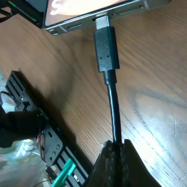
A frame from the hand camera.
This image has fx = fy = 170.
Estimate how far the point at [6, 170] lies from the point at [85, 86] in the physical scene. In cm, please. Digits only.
113.2

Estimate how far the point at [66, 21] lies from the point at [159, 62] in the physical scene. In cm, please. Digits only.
20.6

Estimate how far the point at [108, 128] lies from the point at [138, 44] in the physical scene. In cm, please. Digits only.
16.1

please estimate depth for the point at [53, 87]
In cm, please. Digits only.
42.5

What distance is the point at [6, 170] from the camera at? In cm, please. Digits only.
119.2

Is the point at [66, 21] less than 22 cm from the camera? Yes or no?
Yes.

